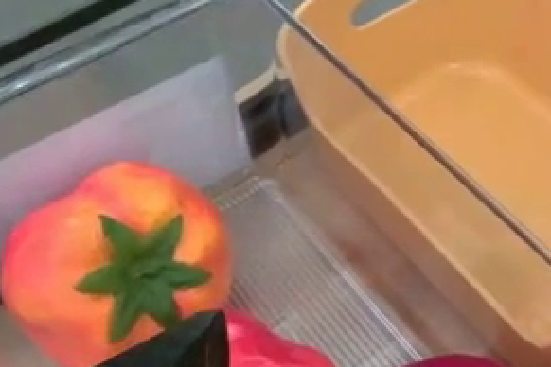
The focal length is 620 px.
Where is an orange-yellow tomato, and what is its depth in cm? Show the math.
Position in the image: (116, 258)
Opposite edges: (9, 308), (216, 212)
Apparent size = sqrt((216 - 9)**2 + (308 - 212)**2) = 228 px
Actual size ~ 7.7 cm
Depth = focal length * actual size / apparent size = 620 * 7.7 / 228 = 20.9 cm
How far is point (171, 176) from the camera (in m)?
0.229
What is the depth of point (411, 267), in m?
0.278
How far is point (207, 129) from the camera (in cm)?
26.9
